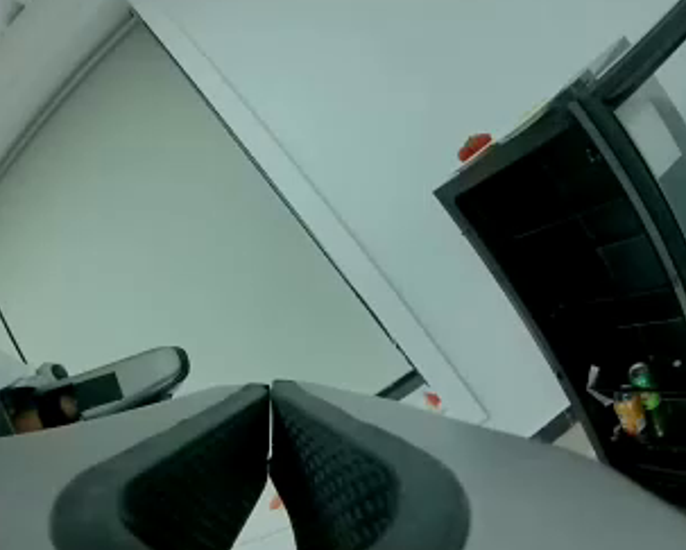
> Which one is farther, camera-wise: the spot at pixel 386,44 or the spot at pixel 173,318?
spot at pixel 173,318
> What's the camera depth reading for the spot at pixel 399,290 in millimetres? Leave out the unit.
1160
> What is the direct line distance between the spot at pixel 279,143 and the spot at pixel 173,318 in millimetres? Leave out the unit.
854
> Which is further into the scene, the spot at pixel 372,184 or the spot at pixel 7,259?
spot at pixel 7,259
> I'd like the distance from the camera to the spot at pixel 41,148. Answer in millimetres. Leave out the unit.
1262
